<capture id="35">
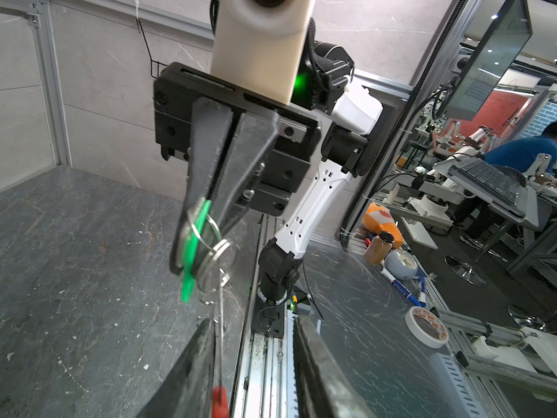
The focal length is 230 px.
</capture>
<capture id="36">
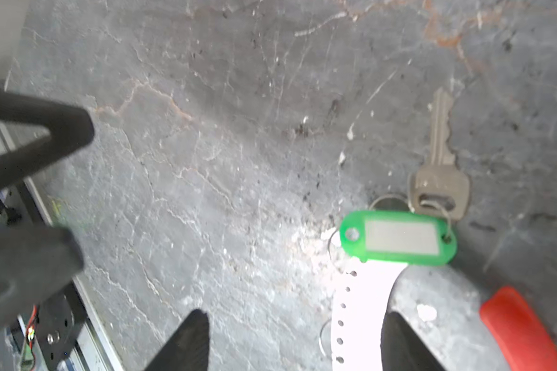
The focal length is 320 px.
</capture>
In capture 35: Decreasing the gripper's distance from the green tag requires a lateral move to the left.
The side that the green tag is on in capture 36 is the right.
